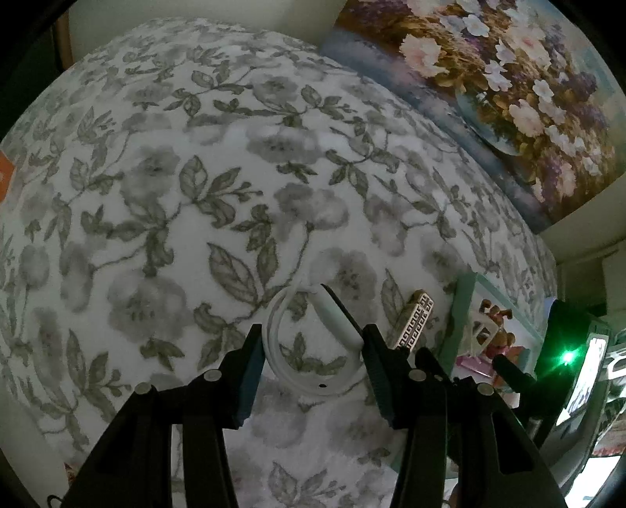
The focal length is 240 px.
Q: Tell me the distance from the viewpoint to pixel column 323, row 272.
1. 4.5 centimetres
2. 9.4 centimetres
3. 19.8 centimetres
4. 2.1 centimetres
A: 3
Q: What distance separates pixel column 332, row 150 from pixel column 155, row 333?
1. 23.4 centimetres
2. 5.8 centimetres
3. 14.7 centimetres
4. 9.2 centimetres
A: 1
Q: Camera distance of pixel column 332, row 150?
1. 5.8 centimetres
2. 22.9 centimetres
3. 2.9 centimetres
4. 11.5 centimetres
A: 2
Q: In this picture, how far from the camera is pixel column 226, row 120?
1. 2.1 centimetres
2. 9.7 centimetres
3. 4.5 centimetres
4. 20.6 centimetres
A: 4
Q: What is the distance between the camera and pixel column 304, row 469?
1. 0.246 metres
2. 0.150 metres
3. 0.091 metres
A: 2
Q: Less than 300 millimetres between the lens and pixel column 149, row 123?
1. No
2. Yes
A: 2
